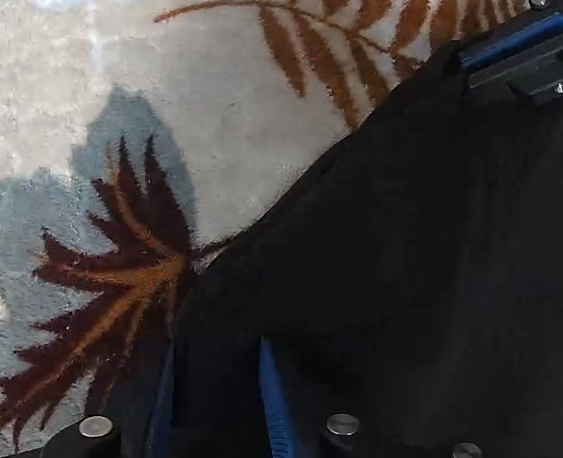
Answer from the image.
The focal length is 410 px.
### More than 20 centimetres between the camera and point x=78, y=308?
no

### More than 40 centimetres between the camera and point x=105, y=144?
no

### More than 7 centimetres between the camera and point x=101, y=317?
yes

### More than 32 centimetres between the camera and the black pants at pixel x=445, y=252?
no

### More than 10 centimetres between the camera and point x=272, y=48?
yes

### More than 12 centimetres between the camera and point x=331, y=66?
yes

